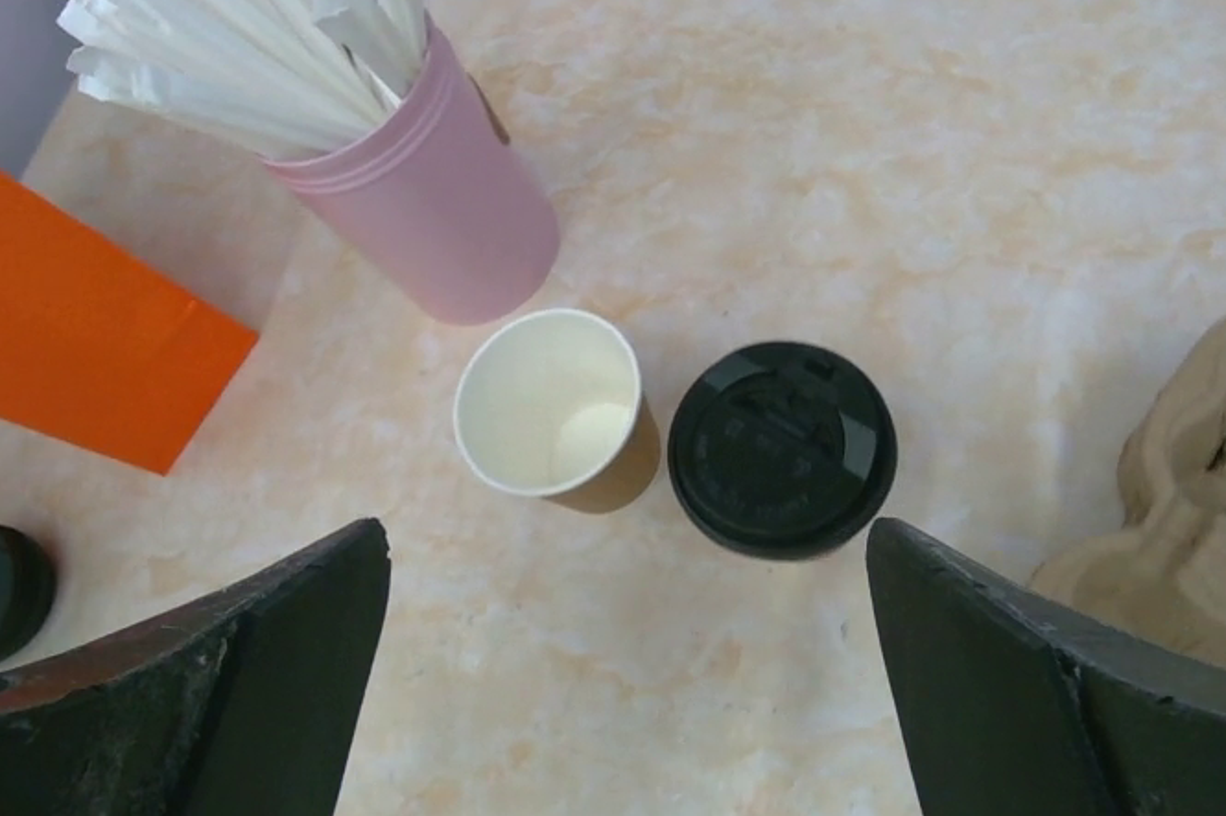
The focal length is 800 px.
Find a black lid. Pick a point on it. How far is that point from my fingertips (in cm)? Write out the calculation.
Where the fingertips would meet: at (628, 533), depth ≈ 14.9 cm
Black lid: at (782, 446), depth ≈ 30.8 cm
Forward = object depth - fingertip depth = 30.8 - 14.9 = 15.9 cm
Right of the fingertips ≈ 5.5 cm
Down from the fingertips ≈ -1.2 cm
Straight-line distance = √(forward² + right² + down²) = √(15.9² + 5.5² + (-1.2)²) = 16.9 cm
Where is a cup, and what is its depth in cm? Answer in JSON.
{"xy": [554, 422], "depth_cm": 43.5}
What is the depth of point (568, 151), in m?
0.520
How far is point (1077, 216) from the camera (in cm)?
41.3
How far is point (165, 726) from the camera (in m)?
0.077
